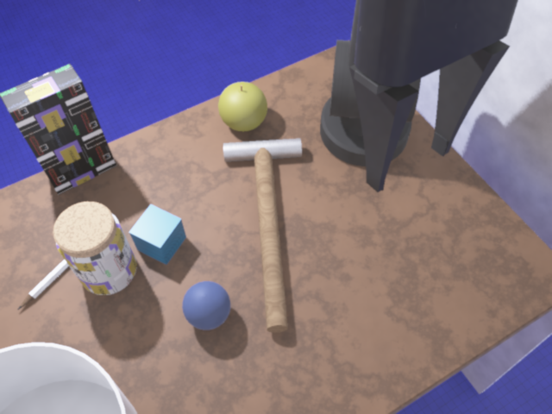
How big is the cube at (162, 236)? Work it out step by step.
Actual span ≈ 6.2 cm
Opposite edges: (138, 220), (178, 247)
Span in pixels = √((178 − 138)² + (247 − 220)²) = 48 px
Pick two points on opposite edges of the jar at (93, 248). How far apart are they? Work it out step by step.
Actual span ≈ 6.9 cm
Opposite edges: (66, 262), (123, 234)
Span in pixels = √((123 − 66)² + (262 − 234)²) = 64 px
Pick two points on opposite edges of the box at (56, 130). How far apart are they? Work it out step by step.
Actual span ≈ 8.8 cm
Opposite edges: (28, 144), (94, 112)
Span in pixels = √((94 − 28)² + (144 − 112)²) = 73 px
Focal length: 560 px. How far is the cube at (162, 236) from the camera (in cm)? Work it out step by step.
Depth = focal length × actual span ÷ span in pixels = 560 × 6.2 ÷ 48 = 72.3 cm
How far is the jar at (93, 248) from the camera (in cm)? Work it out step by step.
Depth = focal length × actual span ÷ span in pixels = 560 × 6.9 ÷ 64 = 60.4 cm
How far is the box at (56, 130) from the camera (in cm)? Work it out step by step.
Depth = focal length × actual span ÷ span in pixels = 560 × 8.8 ÷ 73 = 67.5 cm
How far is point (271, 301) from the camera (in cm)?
67.2
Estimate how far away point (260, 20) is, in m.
1.931
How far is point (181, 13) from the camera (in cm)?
195.2
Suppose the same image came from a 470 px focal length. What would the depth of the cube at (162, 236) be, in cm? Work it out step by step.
Depth = focal length × actual span ÷ span in pixels = 470 × 6.2 ÷ 48 = 60.7 cm
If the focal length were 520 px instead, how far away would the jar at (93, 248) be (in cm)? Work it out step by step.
Depth = focal length × actual span ÷ span in pixels = 520 × 6.9 ÷ 64 = 56.1 cm
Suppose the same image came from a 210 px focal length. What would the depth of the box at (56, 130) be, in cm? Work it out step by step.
Depth = focal length × actual span ÷ span in pixels = 210 × 8.8 ÷ 73 = 25.3 cm
